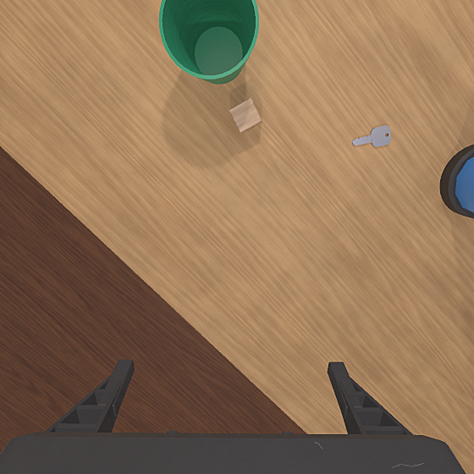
How far are you from the cup at pixel (209, 35)? Measure from the fingertips. (in centimetres) Roughly is fine.

35

How far is the point at (175, 239) from where the fingertips are? (in centimetres) Roughly is fine.

29

Figure out whether the block at pixel (245, 115) lies left or right of the hand.

right

